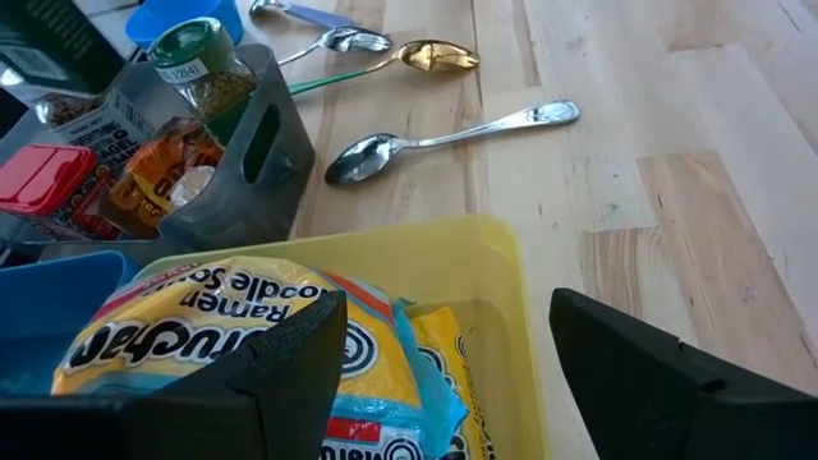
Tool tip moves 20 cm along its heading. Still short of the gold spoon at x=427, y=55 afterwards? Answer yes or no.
yes
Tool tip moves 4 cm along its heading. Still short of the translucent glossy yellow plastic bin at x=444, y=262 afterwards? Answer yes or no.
yes
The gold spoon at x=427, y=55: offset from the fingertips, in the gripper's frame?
Measured from the fingertips in gripper coordinates, the gold spoon at x=427, y=55 lies 0.1 cm right, 7.7 cm up and 26.3 cm forward.
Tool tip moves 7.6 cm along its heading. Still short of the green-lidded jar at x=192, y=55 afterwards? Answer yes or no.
yes
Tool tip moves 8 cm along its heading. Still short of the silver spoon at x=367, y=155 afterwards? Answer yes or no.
yes
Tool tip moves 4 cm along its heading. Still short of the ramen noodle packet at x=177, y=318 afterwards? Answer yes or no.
no
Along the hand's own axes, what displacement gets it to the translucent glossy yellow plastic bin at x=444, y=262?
Go 0.4 cm right, 2.4 cm down and 8.3 cm forward.
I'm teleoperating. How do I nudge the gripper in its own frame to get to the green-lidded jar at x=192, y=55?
The TCP reaches the green-lidded jar at x=192, y=55 after a tool-frame translation of 12.8 cm left, 7.0 cm up and 14.1 cm forward.
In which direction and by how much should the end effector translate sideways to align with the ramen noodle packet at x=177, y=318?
My estimate is 8.5 cm left.
